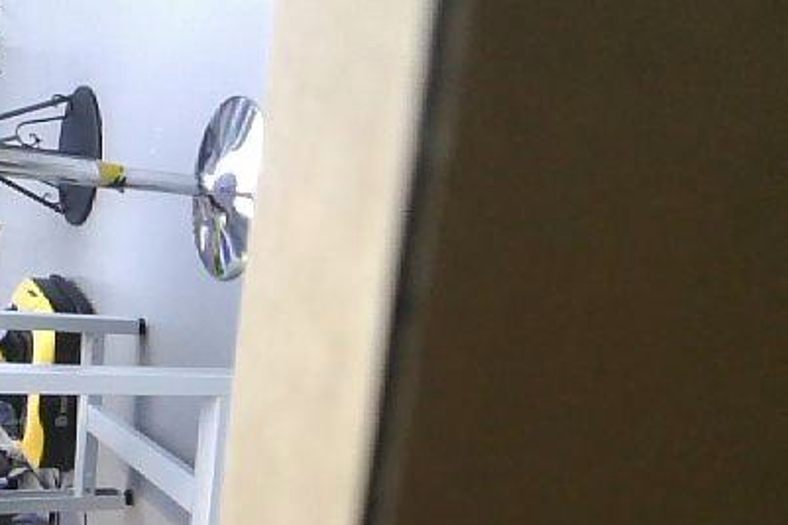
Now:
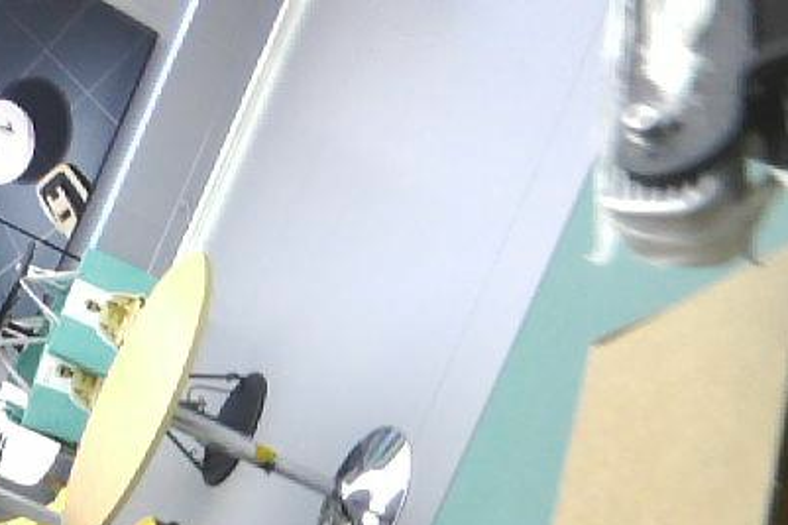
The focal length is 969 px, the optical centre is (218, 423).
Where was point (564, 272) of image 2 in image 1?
out of view
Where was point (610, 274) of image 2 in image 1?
out of view
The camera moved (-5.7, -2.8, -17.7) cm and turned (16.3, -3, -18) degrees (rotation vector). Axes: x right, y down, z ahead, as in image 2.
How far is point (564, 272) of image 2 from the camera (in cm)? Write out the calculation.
In image 1: out of view, so can't triangulate
Estimated depth ≈ 62.2 cm
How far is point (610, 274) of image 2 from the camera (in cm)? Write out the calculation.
In image 1: out of view, so can't triangulate
Estimated depth ≈ 58.2 cm
